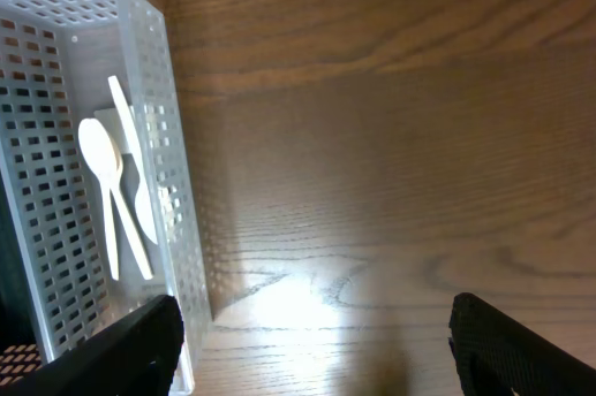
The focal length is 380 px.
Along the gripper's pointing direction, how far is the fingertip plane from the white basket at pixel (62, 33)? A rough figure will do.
Approximately 30 cm.
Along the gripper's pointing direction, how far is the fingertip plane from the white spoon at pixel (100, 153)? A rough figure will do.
Approximately 26 cm.
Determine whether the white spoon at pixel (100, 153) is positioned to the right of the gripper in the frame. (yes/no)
No.
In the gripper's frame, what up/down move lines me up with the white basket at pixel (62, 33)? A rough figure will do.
Move 6 cm up.
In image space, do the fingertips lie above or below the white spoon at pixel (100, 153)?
The fingertips appear below the white spoon at pixel (100, 153) in the image.
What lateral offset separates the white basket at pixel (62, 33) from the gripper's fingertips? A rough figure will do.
About 23 cm left, I think.
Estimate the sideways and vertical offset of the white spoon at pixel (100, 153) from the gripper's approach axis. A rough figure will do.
The gripper should go 20 cm left and 5 cm down.
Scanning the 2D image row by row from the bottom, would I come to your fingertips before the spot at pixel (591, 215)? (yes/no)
Yes.
